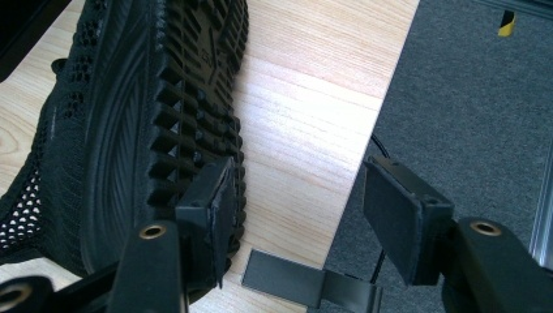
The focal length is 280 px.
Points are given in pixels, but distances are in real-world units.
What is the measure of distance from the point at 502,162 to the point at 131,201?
106.0cm

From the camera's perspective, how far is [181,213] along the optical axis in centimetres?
7.0

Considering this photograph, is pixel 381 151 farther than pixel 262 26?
Yes

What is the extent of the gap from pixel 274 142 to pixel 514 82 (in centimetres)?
111.5

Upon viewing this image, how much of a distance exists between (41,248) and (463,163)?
3.272 feet

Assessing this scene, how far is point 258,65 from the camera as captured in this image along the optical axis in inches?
8.24

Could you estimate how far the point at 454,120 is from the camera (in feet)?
2.965

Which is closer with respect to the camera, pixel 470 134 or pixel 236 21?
pixel 236 21

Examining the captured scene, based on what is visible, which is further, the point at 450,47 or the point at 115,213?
the point at 450,47

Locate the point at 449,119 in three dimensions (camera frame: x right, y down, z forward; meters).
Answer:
(0.557, -0.119, 0.905)

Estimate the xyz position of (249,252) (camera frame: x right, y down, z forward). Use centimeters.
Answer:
(-1.6, 5.8, 17.0)

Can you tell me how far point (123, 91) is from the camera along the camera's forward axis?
4.30 inches

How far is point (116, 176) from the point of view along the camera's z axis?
0.100m

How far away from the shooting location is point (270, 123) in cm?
19.5

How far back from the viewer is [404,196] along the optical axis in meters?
0.075

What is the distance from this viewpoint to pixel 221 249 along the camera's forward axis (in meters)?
0.078

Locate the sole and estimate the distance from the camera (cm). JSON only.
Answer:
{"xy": [162, 84], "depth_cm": 10.5}
